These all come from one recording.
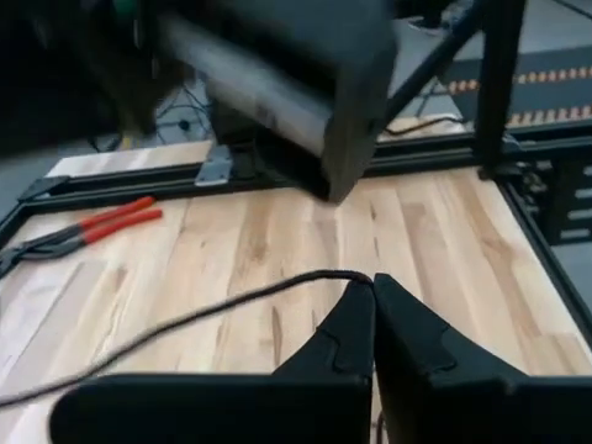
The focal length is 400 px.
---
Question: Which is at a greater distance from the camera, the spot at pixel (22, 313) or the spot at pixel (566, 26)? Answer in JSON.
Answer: {"estimate": "spot at pixel (566, 26)"}

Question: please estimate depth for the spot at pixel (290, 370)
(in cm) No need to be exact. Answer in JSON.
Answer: {"estimate_cm": 6}

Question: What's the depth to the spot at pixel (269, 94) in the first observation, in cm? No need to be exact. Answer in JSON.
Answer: {"estimate_cm": 8}

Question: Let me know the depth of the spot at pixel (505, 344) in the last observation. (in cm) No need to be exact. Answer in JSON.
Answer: {"estimate_cm": 37}

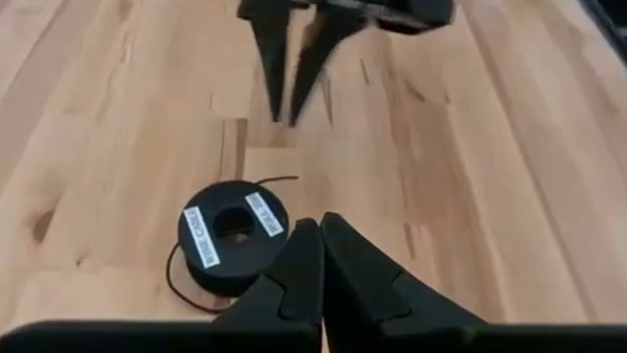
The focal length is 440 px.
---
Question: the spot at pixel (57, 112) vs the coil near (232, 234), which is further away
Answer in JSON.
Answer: {"estimate": "spot at pixel (57, 112)"}

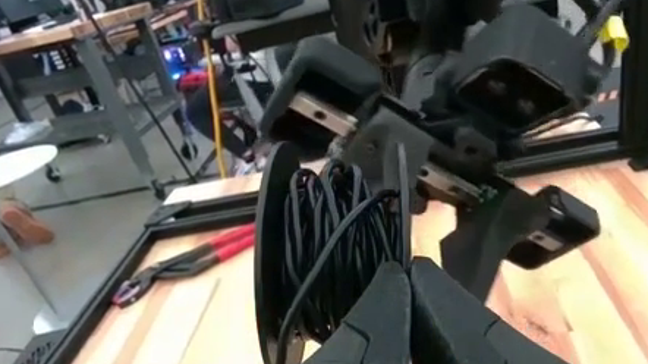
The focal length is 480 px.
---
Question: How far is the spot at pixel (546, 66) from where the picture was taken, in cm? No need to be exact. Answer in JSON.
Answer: {"estimate_cm": 20}

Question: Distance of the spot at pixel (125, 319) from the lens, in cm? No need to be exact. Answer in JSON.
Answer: {"estimate_cm": 62}

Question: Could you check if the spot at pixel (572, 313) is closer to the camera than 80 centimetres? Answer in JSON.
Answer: {"estimate": true}

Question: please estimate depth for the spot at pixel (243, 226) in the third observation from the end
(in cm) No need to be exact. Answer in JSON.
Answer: {"estimate_cm": 59}

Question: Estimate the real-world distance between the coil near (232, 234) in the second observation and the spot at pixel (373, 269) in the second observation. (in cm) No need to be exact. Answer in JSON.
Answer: {"estimate_cm": 20}

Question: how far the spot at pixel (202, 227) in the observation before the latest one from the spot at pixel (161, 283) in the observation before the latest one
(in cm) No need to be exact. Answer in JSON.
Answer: {"estimate_cm": 5}

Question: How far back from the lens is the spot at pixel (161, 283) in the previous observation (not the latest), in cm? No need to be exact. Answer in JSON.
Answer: {"estimate_cm": 28}

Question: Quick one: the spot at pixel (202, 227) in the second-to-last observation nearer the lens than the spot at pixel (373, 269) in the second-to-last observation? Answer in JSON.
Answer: {"estimate": false}

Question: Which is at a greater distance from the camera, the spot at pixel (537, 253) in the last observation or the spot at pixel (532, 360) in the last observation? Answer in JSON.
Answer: {"estimate": "spot at pixel (537, 253) in the last observation"}

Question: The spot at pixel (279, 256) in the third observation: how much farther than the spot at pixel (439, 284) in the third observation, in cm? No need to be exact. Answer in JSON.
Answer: {"estimate_cm": 5}

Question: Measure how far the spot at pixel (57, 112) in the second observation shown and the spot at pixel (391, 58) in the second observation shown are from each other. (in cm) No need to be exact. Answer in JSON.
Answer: {"estimate_cm": 32}

